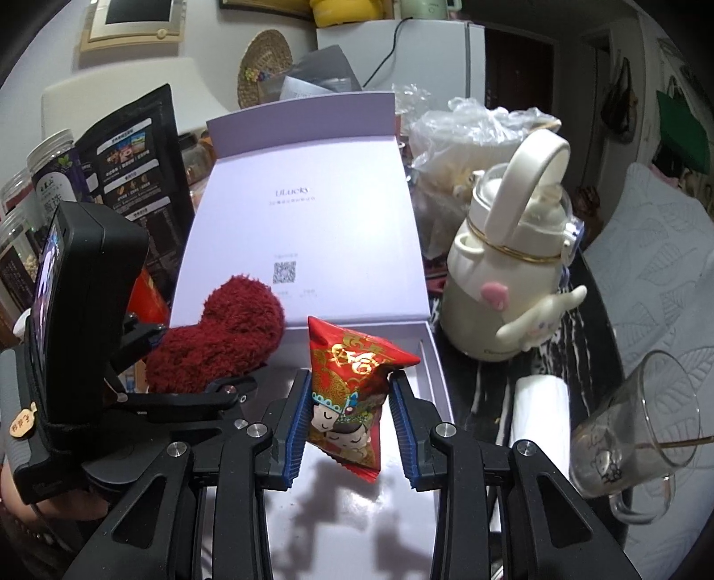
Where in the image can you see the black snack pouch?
(134, 156)

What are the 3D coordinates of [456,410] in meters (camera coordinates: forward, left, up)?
(0.203, -0.087, -0.087)

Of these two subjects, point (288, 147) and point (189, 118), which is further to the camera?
point (189, 118)

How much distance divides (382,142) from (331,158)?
60 millimetres

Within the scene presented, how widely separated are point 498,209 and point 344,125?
8.39 inches

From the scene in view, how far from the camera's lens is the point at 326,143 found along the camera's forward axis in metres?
0.271

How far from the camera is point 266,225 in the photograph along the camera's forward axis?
0.235 m

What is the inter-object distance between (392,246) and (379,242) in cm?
1.1

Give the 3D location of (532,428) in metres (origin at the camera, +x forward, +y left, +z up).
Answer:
(0.158, -0.136, -0.093)

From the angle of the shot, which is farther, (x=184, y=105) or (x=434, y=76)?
(x=434, y=76)

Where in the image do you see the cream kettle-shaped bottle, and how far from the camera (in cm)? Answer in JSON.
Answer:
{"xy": [504, 286], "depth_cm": 16.2}

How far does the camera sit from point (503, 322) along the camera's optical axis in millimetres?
171

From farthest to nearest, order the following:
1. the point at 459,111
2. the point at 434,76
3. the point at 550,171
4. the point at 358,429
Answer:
the point at 434,76 > the point at 459,111 > the point at 550,171 > the point at 358,429

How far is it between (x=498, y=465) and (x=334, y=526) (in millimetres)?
143

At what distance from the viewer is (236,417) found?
0.396 ft

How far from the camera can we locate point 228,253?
0.748 ft

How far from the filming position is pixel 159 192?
0.239 metres

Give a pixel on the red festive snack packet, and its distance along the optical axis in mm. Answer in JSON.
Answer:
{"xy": [348, 393], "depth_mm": 99}

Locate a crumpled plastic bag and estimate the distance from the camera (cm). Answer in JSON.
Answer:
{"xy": [469, 134], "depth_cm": 21.5}

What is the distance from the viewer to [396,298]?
0.671ft

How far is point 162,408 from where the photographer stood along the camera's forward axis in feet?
0.328

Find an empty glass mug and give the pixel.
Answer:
(634, 428)

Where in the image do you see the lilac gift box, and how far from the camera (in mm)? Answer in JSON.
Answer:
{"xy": [435, 379], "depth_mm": 177}
